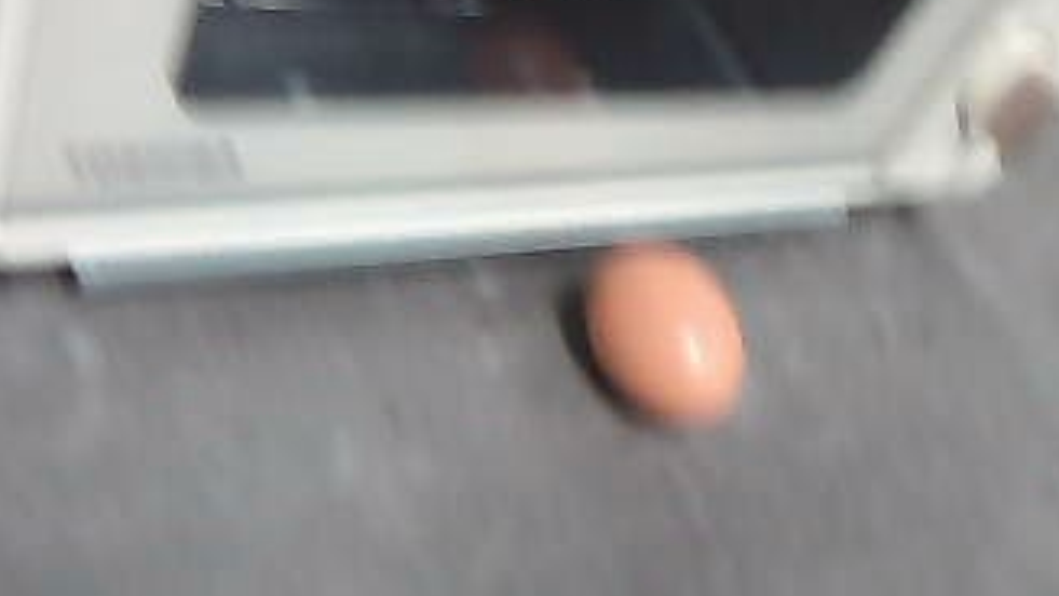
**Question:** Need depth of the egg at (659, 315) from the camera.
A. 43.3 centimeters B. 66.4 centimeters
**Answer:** A.

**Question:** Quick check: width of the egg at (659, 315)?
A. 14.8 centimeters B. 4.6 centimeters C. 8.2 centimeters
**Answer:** B.

